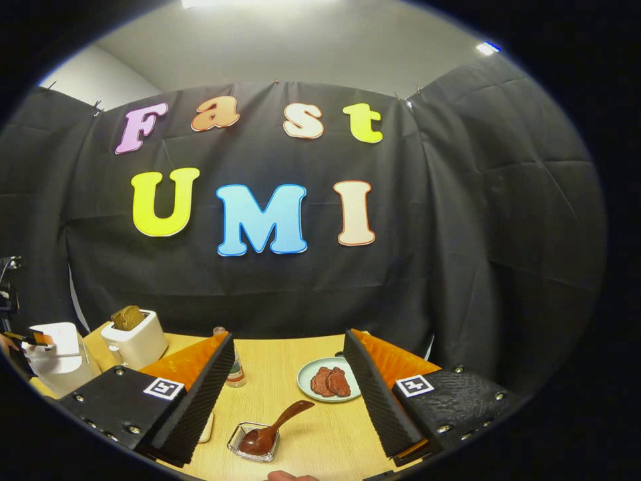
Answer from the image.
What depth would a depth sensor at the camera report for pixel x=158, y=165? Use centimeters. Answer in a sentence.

Looking through the camera, pixel x=158, y=165 is about 66.9 cm away.

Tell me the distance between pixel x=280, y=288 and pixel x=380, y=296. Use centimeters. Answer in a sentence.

Taking depth into account, pixel x=280, y=288 and pixel x=380, y=296 are 41.9 cm apart.

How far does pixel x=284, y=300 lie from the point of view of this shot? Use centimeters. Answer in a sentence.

The camera depth at pixel x=284, y=300 is 78.7 cm.

